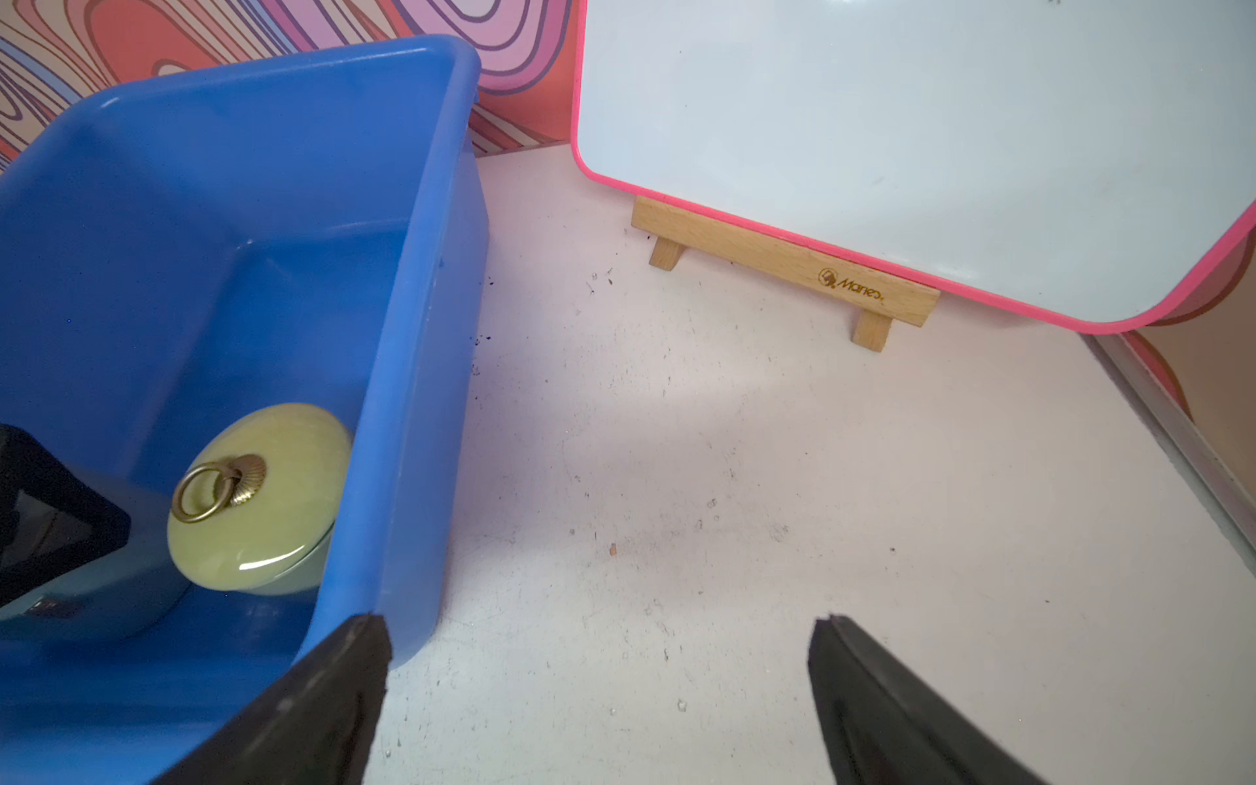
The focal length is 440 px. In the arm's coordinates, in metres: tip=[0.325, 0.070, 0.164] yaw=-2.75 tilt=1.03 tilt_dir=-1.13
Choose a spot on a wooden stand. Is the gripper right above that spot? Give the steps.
Wooden stand: pixel (887, 296)
Where the gripper would land: (637, 670)
Offset right in the picture: about 0.153 m
Offset up in the picture: about 0.174 m
Picture right, in the arm's axes = (cos(yaw), sin(yaw)) = (cos(-2.75), sin(-2.75)) = (-0.924, -0.382)
Picture up, in the arm's axes = (-sin(yaw), cos(yaw)) = (0.382, -0.924)
Move = offset right * picture right + offset up * picture up = 0.153 * (-0.924, -0.382) + 0.174 * (0.382, -0.924) = (-0.075, -0.219) m
Goal = tip + move = (0.325, 0.070) + (-0.075, -0.219) = (0.250, -0.149) m
Length of the move = sqrt((-0.075)^2 + (-0.219)^2) = 0.231 m
Lined up (within 0.02 m)? 0.231 >= 0.02, so no
